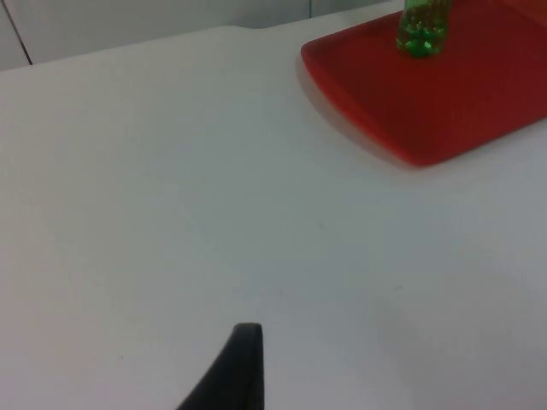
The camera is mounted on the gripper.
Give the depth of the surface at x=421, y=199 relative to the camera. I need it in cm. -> Somewhere near 52.3 cm.
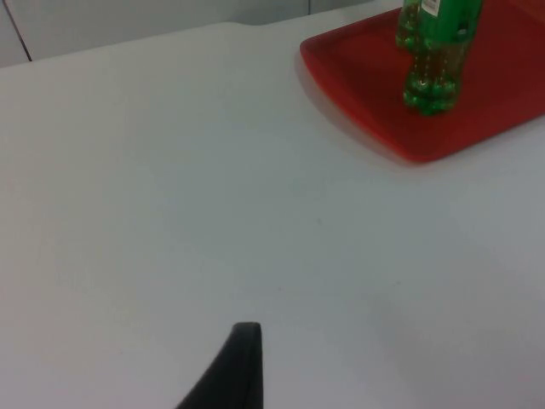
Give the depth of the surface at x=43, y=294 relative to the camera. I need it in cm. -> Somewhere near 46.1 cm.
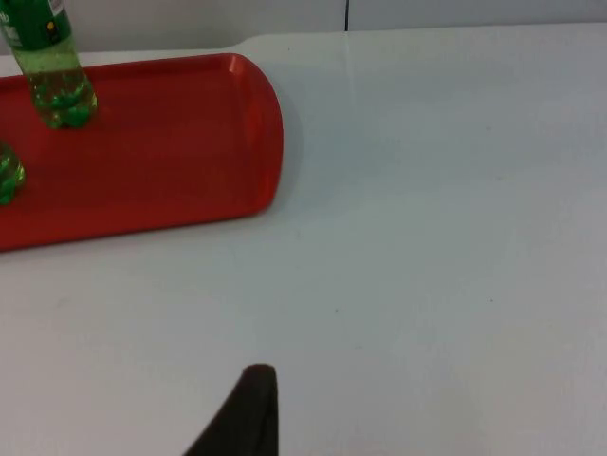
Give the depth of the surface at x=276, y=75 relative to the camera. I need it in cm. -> Somewhere near 67.1 cm.
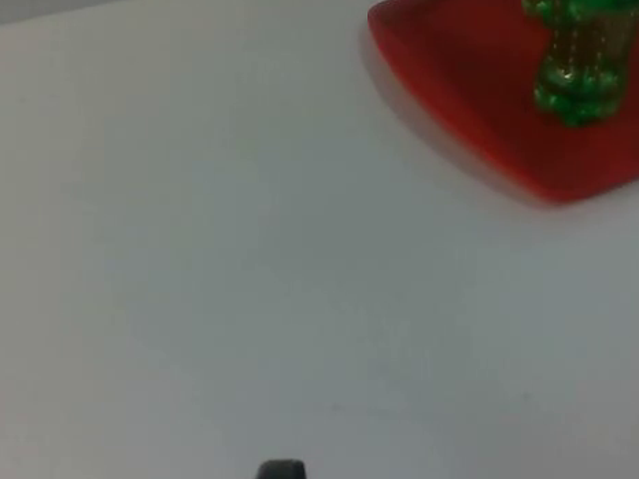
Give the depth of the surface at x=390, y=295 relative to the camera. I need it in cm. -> Somewhere near 50.4 cm.
